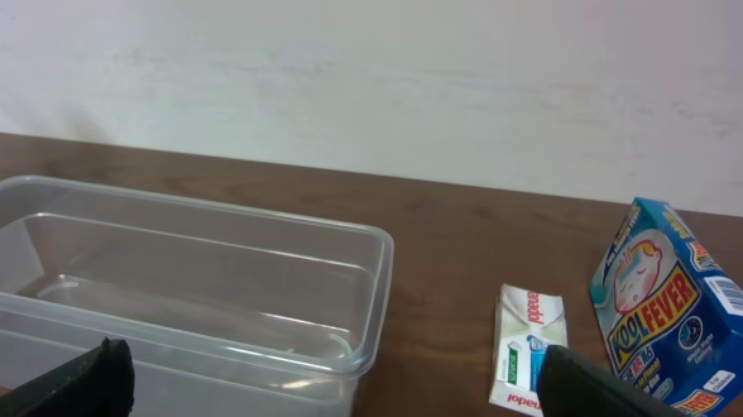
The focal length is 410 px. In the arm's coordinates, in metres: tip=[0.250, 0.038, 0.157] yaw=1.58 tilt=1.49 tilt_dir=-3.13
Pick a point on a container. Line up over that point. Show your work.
Container: pixel (239, 291)
Going straight down, the gripper lands: below the picture
Gap right in the picture ~ -0.082 m
Gap up in the picture ~ 0.211 m
Picture right, in the arm's axes = (cos(yaw), sin(yaw)) = (cos(1.58), sin(1.58)) = (-0.009, 1.000)
Picture up, in the arm's axes = (-sin(yaw), cos(yaw)) = (-1.000, -0.009)
Move = gap right * picture right + gap up * picture up = -0.082 * (-0.009, 1.000) + 0.211 * (-1.000, -0.009) = (-0.210, -0.084) m
Target = tip + move = (0.250, 0.038) + (-0.210, -0.084) = (0.040, -0.046) m
Distance to move = sqrt((-0.210)**2 + (-0.084)**2) = 0.226 m
Lined up already (within 0.02 m)? 0.226 >= 0.02, so no
